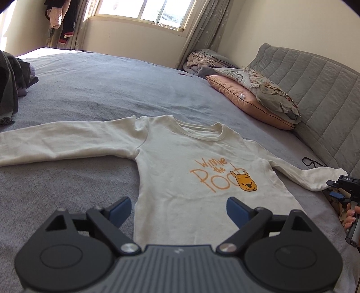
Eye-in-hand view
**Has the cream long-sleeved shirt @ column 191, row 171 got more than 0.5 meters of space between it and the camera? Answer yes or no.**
No

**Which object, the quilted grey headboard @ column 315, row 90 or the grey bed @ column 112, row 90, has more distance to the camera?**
Depth comparison of the quilted grey headboard @ column 315, row 90 and the grey bed @ column 112, row 90: the farther is the quilted grey headboard.

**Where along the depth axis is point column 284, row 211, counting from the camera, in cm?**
In this image, the depth of point column 284, row 211 is roughly 26.5 centimeters.

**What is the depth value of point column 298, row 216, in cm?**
From the viewpoint of this photo, point column 298, row 216 is 7.4 centimeters away.

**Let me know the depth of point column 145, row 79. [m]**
From the viewpoint of this photo, point column 145, row 79 is 0.710 meters away.

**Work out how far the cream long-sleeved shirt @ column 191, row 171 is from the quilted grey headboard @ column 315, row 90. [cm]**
Taking depth into account, the cream long-sleeved shirt @ column 191, row 171 and the quilted grey headboard @ column 315, row 90 are 107.0 centimeters apart.

